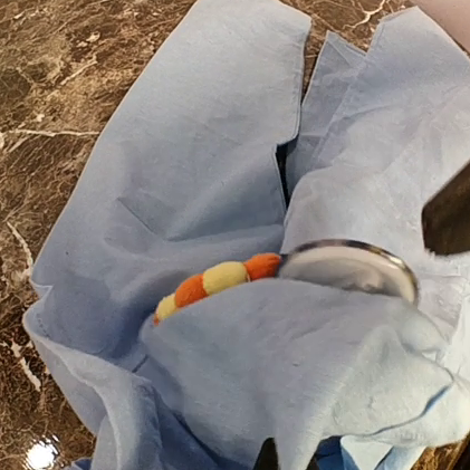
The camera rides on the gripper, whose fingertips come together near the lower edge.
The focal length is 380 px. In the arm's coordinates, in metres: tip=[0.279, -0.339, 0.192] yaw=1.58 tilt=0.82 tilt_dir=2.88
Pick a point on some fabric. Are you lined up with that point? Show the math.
Fabric: pixel (357, 379)
Going straight down, the gripper lands at: (207, 417)
Gap right in the picture ≈ 0.015 m
Gap up in the picture ≈ 0.020 m
Picture right, in the arm's axes = (cos(yaw), sin(yaw)) = (cos(1.58), sin(1.58)) = (-0.009, 1.000)
Picture up, in the arm's axes = (-sin(yaw), cos(yaw)) = (-1.000, -0.009)
Move = gap right * picture right + gap up * picture up = 0.015 * (-0.009, 1.000) + 0.020 * (-1.000, -0.009) = (-0.020, 0.015) m
Goal = tip + move = (0.279, -0.339) + (-0.020, 0.015) = (0.259, -0.324) m
Length of the move = sqrt((-0.020)^2 + 0.015^2) = 0.025 m
Lined up (within 0.02 m)? 0.025 >= 0.02, so no
